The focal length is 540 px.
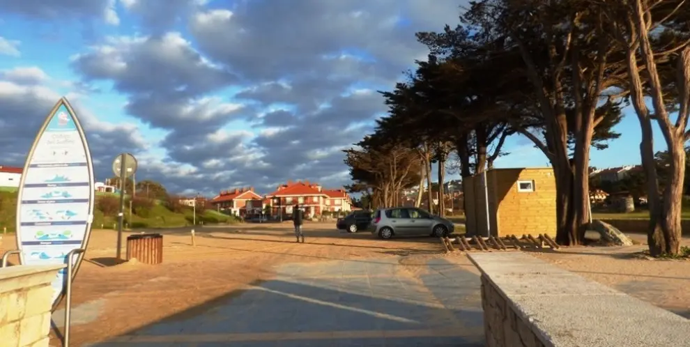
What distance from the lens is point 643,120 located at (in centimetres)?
1361

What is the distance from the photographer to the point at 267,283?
11.4 meters

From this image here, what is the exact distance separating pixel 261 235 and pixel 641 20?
24667mm

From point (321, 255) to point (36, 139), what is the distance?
36.9 ft

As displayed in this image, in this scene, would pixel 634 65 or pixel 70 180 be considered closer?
pixel 70 180

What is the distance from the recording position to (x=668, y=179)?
13.3 metres

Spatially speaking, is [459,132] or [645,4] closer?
[645,4]

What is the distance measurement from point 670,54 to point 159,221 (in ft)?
205

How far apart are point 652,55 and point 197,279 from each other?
12651 millimetres

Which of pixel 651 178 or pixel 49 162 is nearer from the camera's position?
pixel 49 162

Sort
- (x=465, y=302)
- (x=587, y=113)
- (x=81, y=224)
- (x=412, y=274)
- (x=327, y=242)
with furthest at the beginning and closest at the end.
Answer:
1. (x=327, y=242)
2. (x=587, y=113)
3. (x=412, y=274)
4. (x=465, y=302)
5. (x=81, y=224)

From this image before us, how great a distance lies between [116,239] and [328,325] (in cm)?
2737

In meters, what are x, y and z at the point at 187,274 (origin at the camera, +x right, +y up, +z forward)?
(-3.79, -2.43, 13.04)

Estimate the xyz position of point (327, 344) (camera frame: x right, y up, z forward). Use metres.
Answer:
(-0.19, -1.95, 6.16)

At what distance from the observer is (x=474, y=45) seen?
22.4 metres

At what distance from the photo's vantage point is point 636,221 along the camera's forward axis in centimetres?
2828

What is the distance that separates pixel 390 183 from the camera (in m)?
54.0

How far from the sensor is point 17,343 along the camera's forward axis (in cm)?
448

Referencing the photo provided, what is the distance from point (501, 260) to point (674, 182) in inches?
390

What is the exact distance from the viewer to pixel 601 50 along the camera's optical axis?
17047 mm

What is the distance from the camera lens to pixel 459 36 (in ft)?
74.5

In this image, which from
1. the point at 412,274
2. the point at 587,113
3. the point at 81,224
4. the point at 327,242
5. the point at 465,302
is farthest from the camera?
the point at 327,242

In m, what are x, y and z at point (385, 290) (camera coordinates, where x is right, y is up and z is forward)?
(0.73, -2.15, 9.91)
